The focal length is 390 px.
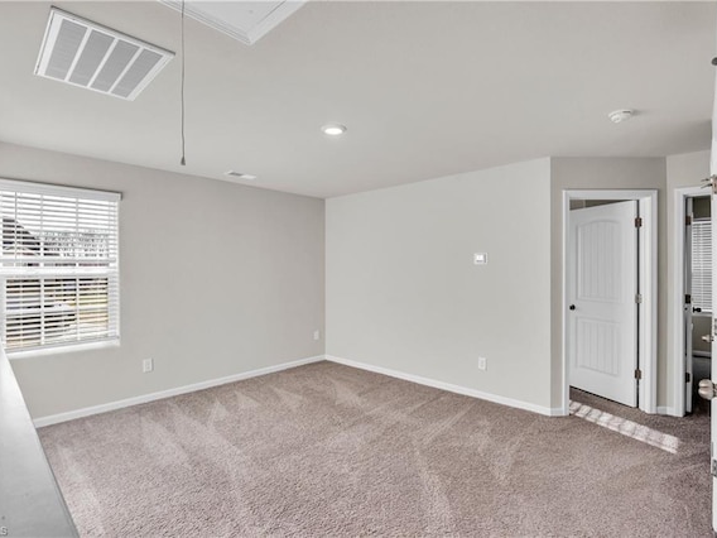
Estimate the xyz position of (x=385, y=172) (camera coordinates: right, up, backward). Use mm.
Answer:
(292, 1045, -4177)

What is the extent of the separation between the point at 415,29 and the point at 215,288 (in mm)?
3664

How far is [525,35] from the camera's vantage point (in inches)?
66.9

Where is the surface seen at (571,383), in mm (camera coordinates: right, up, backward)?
(2454, -1319, -4462)

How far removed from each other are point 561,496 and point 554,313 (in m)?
1.69

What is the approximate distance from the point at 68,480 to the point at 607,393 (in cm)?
473

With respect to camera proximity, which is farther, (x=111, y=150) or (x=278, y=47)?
(x=111, y=150)

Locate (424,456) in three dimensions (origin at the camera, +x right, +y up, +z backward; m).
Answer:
(0.49, -1.38, -2.83)

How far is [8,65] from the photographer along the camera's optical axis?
1938 mm

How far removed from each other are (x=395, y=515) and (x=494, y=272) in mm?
2565

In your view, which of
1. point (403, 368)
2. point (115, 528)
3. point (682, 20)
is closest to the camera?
point (682, 20)

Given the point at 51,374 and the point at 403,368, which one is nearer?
the point at 51,374

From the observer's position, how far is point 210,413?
11.9 feet

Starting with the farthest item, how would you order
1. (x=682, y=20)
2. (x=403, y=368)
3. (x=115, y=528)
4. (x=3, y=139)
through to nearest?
(x=403, y=368), (x=3, y=139), (x=115, y=528), (x=682, y=20)

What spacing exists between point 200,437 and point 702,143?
4.74m

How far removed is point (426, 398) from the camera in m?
4.07

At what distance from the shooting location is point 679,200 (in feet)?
11.5

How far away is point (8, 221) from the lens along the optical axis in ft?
10.6

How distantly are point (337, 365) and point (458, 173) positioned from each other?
3011 millimetres

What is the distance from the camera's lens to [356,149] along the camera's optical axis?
3.37m

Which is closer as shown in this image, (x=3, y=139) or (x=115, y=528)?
(x=115, y=528)

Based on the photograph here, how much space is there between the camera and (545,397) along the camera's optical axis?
3.61 meters

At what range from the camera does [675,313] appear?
3534mm
